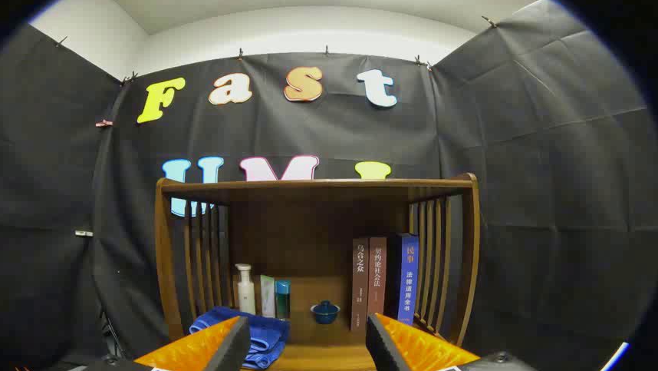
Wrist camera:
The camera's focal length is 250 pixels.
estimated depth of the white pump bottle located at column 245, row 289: 56.8 centimeters
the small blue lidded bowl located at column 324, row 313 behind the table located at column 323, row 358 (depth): 17.2 centimeters
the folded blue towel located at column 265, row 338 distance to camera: 37.8 centimeters
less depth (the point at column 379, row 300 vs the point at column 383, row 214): the point at column 379, row 300
